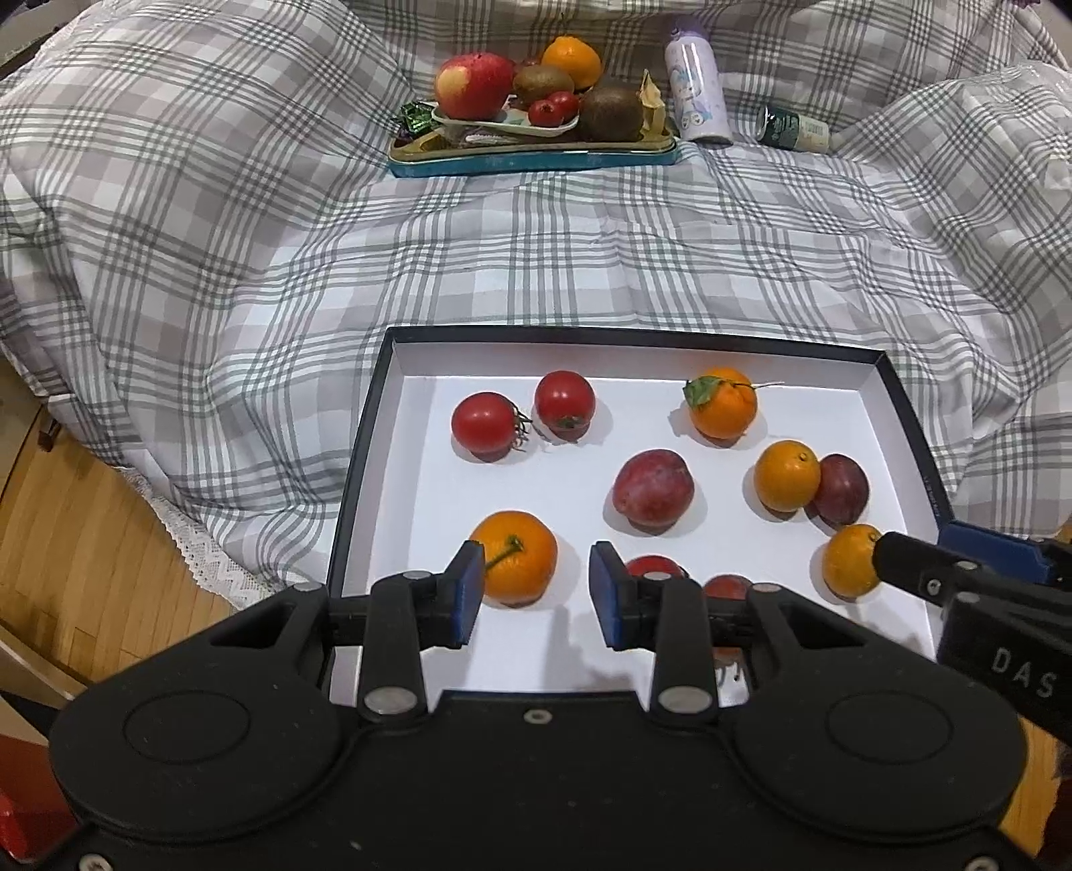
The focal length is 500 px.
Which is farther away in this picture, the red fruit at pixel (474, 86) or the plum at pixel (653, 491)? The red fruit.
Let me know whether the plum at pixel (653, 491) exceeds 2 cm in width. Yes.
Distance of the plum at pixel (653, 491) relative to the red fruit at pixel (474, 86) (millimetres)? Roughly 402 mm.
